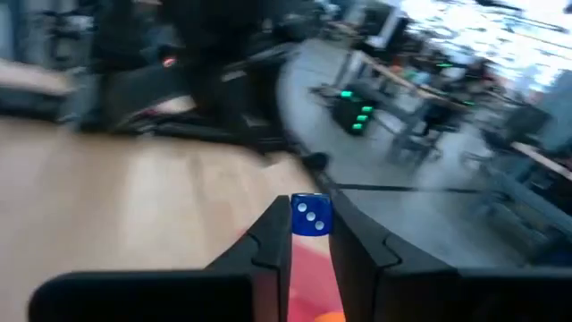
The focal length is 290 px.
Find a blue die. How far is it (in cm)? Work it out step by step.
Position in the image: (313, 211)
Edges: (311, 194), (311, 235)
Size in the image = 235 - 194 = 41 px
Real size ≈ 1.4 cm
Distance from the camera = focal length * real size / size in the image = 290 * 1.4 / 41 = 9.9 cm
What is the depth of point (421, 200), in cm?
260.4
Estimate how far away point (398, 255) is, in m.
0.064
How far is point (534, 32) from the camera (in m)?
3.364
